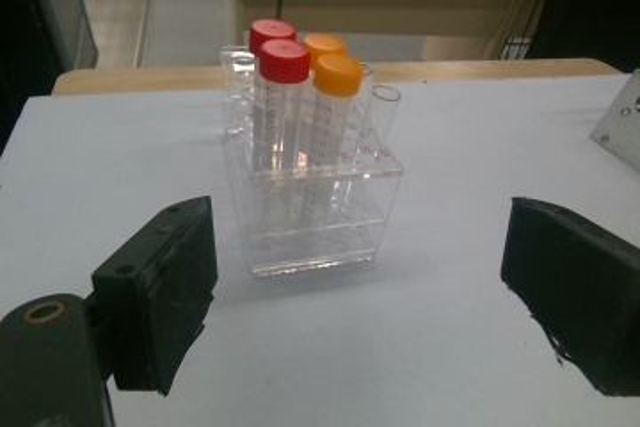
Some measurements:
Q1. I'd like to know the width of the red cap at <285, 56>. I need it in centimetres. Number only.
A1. 2.0

